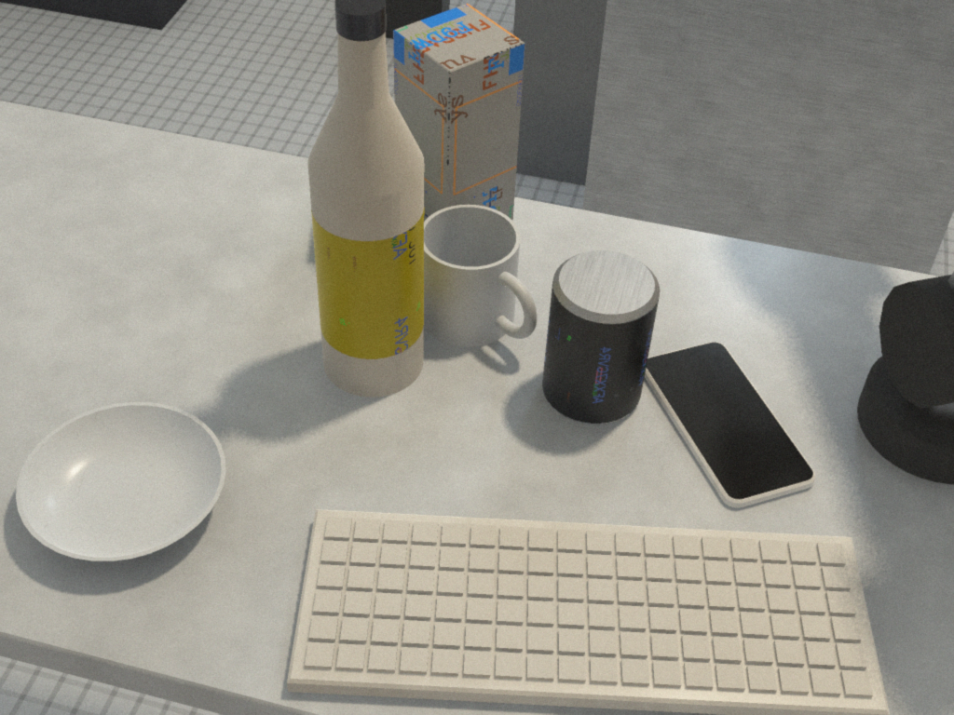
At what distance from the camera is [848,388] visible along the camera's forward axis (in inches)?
37.01

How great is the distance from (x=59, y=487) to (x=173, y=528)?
0.089 meters

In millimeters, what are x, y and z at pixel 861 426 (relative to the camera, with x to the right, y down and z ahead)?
(281, 51, 905)

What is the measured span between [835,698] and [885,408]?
23.1 cm

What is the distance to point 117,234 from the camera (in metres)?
1.039

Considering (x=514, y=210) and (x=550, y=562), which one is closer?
(x=550, y=562)

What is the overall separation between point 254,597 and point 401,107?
385 mm

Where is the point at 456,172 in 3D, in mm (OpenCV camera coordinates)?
(-16, -140, 935)

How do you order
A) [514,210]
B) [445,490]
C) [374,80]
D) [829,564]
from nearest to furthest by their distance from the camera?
[374,80]
[829,564]
[445,490]
[514,210]

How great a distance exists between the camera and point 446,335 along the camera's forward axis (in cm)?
95.4

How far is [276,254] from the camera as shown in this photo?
3.371 feet

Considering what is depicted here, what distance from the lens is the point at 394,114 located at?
780 millimetres

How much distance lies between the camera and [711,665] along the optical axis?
75.2 centimetres

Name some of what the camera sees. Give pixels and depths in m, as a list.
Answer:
- bowl (120,481): 0.849 m
- box (462,106): 0.896 m

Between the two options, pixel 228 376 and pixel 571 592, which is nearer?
pixel 571 592

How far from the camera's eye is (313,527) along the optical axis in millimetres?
816

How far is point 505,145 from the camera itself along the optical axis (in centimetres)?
95.3

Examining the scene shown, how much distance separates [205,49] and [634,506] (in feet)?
7.905
